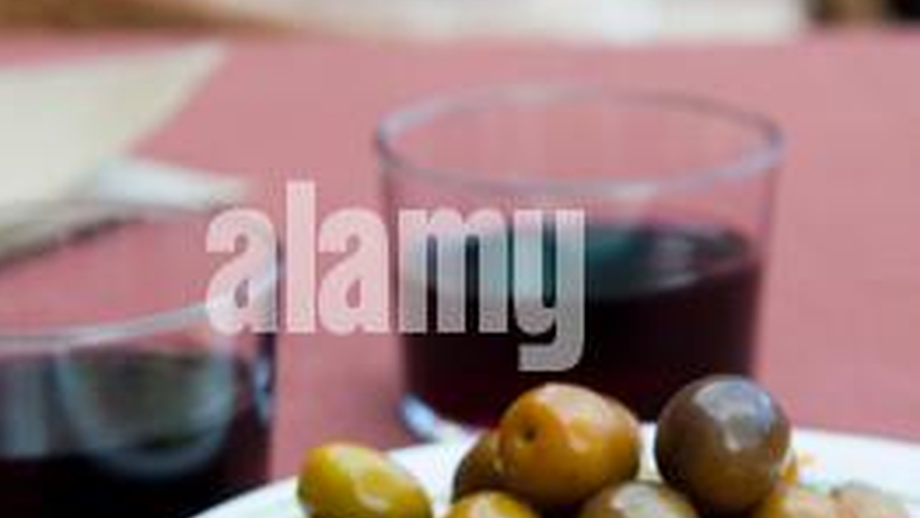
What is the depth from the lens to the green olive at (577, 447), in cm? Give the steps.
Edge pixels: (495, 447), (642, 447)
Physical span parallel to the image plane ≈ 3.1 cm
Apparent span = 642 − 495 = 147 px
Focal length ≈ 2390 px
Distance from the camera = focal length × physical span / apparent span = 2390 × 3.1 / 147 = 50.4 cm
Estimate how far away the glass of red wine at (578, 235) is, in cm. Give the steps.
Edge pixels: (382, 205), (775, 205)
Physical span parallel to the image plane ≈ 11.4 cm
Apparent span = 775 − 382 = 393 px
Distance from the camera = focal length × physical span / apparent span = 2390 × 11.4 / 393 = 69.3 cm
